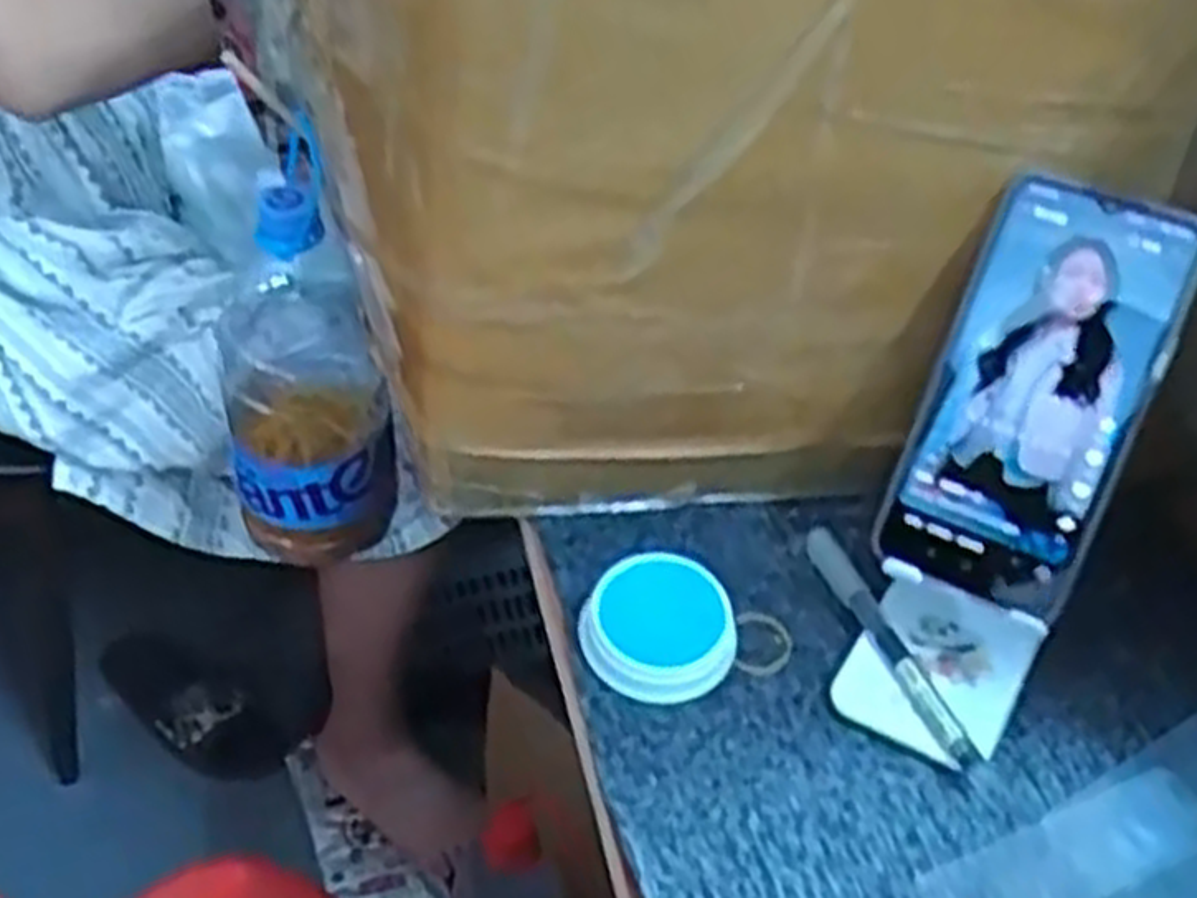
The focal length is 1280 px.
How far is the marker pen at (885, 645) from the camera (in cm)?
54.1
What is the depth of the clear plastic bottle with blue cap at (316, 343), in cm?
74.1
